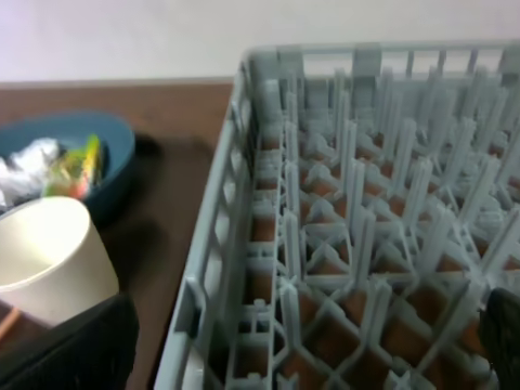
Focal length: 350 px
In the unaltered camera image, is the cup to the right or left of the gripper?
Left.
Which side of the photo is the cup on, right or left?
Left.
